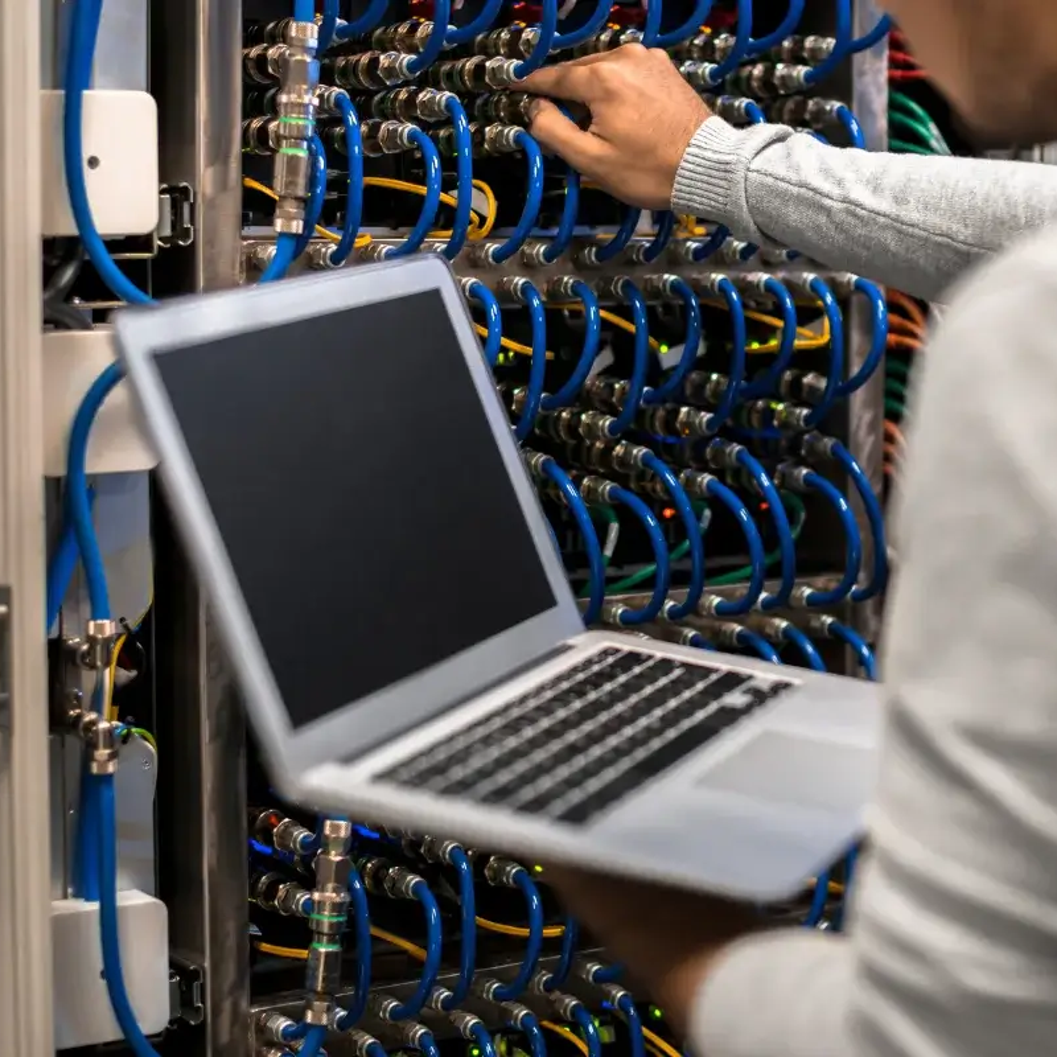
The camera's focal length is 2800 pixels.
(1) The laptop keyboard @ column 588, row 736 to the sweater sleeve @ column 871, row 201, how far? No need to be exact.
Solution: 0.5 m.
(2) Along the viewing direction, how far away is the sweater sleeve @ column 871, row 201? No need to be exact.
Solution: 1.6 m.
